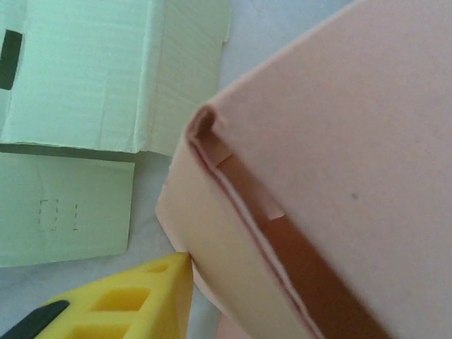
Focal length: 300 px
required vertical end effector shift to the paper box seen at (334,173), wrist frame ... up 4.8 cm
L/R of the paper box seen at (334,173) w.r.t. gripper ... right
TCP lateral offset to the green sheet seen at (65,206) ... left 6.1 cm
forward distance from the fingertips along the approach axis to the green sheet seen at (65,206) ... 1.6 cm
the paper box seen at (334,173) z-depth ... 4.9 cm
